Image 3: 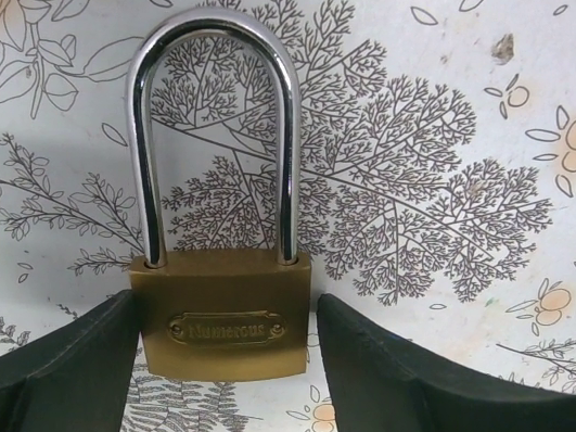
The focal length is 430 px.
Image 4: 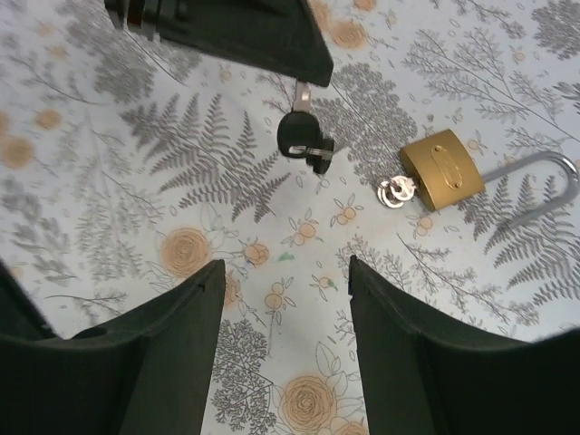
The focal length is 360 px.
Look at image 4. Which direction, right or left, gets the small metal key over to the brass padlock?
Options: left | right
right

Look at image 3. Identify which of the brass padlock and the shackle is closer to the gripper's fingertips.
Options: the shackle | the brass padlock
the brass padlock

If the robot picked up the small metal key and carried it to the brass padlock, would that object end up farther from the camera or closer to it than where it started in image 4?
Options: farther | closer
farther

